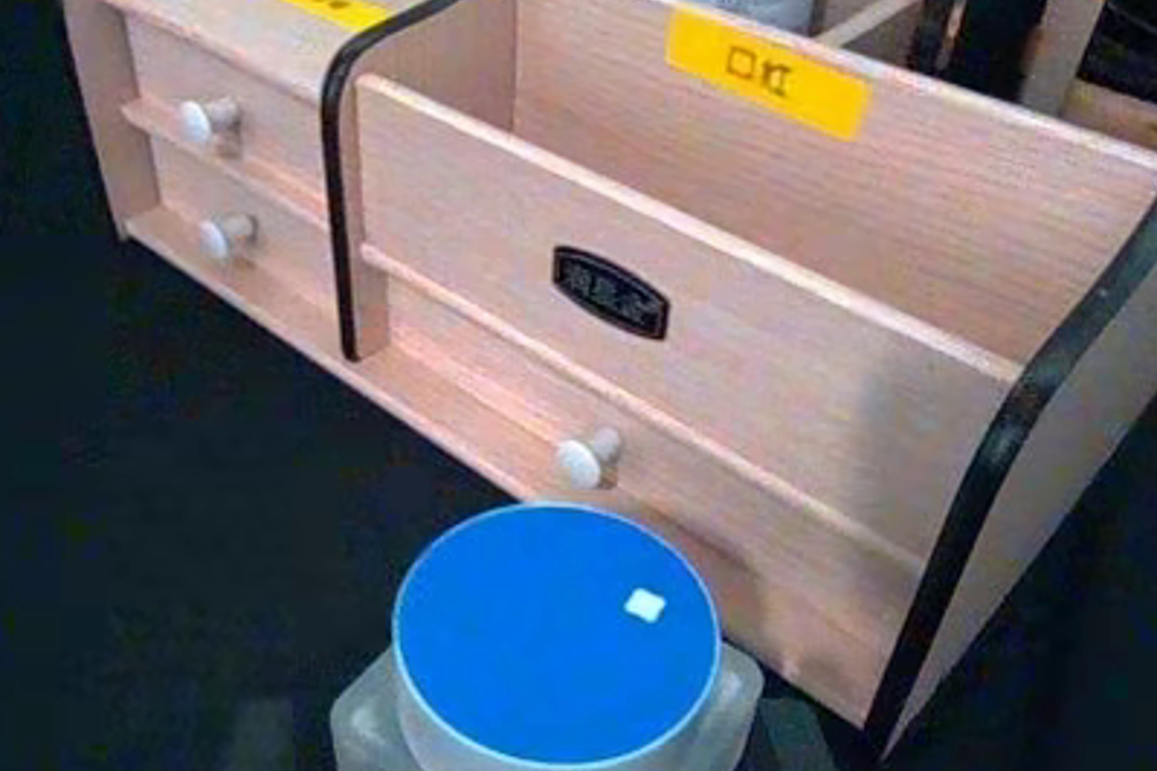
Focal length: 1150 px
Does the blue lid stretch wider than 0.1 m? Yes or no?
no
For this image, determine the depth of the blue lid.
About 0.19 m.
